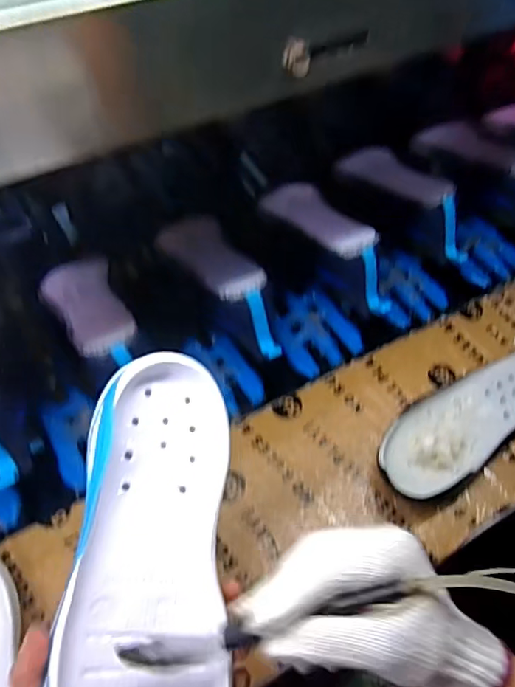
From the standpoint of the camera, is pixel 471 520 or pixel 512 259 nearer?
pixel 471 520

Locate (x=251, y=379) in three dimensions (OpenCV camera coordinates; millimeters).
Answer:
(1, 48, 670)

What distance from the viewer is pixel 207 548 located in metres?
0.350

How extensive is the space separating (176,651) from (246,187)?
0.777 meters

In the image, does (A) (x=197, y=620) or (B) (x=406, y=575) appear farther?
(A) (x=197, y=620)

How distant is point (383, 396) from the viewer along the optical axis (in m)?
0.594

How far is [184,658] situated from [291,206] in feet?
1.906

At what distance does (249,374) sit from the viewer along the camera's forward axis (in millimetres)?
674

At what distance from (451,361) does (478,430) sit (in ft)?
0.333

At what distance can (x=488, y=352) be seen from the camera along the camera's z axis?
616mm

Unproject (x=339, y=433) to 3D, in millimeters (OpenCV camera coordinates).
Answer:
(93, 100, 574)

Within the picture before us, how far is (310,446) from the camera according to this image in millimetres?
568

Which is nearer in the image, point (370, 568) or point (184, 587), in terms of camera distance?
point (370, 568)

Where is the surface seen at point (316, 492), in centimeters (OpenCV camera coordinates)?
(6.5, 15.4, 53.9)

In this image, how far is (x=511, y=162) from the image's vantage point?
2.369 ft

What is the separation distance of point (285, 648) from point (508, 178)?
0.677m

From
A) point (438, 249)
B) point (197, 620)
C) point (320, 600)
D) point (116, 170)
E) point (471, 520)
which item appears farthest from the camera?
point (116, 170)

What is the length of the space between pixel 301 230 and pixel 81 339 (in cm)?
28.3

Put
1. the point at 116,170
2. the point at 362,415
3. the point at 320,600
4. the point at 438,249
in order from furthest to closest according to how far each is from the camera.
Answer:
the point at 116,170, the point at 438,249, the point at 362,415, the point at 320,600

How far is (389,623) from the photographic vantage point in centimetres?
27.2

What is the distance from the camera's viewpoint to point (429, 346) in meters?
0.627

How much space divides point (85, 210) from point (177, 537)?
0.636 m

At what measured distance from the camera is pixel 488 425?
0.541 m
